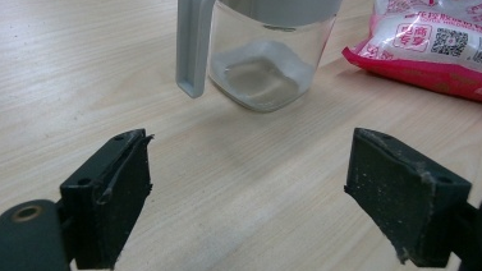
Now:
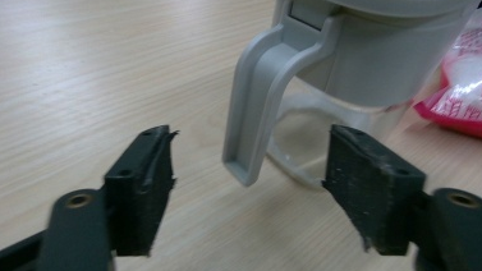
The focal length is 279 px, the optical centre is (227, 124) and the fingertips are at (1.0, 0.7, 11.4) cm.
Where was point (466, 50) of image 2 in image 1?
[389, 11]
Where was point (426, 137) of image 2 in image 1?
[354, 79]
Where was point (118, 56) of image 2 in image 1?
[92, 16]
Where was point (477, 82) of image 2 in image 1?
[391, 32]
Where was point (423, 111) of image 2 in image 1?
[349, 56]
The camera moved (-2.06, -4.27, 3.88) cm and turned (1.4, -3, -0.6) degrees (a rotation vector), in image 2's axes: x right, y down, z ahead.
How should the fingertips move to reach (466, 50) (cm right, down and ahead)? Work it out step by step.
Match in image 1: (389, 11)
Lens distortion: small
Corrected for the turn = (389, 11) rotated by (-1.4, 3, 0.6) degrees = (409, 17)
Shift in x = 409 − 466 = -57 px
Pixels from centre = 409 − 227 = 182 px
Depth = (focal length × move right − pixels from centre × move ahead) ÷ shift = (279 × (-2.06) − 182 × 3.88) ÷ (-57) = (-574.74 − 706.16) ÷ (-57) = -1280.9 ÷ (-57) = 22.5 cm
Right of the camera ≈ 19.5 cm
Down from the camera ≈ -6.0 cm
From the fingertips = (right, down, depth) − fingertips = (19.5, -6.0, 22.5) − (1.0, 0.7, 11.4) = (18.5, -6.7, 11.1) cm
Would closing now pinch that exact spot? no
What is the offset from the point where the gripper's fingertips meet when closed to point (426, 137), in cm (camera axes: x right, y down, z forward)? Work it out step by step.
Match in image 1: (354, 79)
Lens distortion: small
Corrected for the turn = (354, 79) rotated by (-1.4, 3, 0.6) degrees = (372, 86)
Shift in x = 372 − 426 = -54 px
Pixels from centre = 372 − 227 = 145 px
Depth = (focal length × move right − pixels from centre × move ahead) ÷ shift = (279 × (-2.06) − 145 × 3.88) ÷ (-54) = (-574.74 − 562.6) ÷ (-54) = -1137.34 ÷ (-54) = 21.1 cm
Right of the camera ≈ 15.2 cm
Down from the camera ≈ 1.0 cm
From the fingertips = (right, down, depth) − fingertips = (15.2, 1.0, 21.1) − (1.0, 0.7, 11.4) = (14.2, 0.3, 9.7) cm
Would closing now pinch that exact spot? no
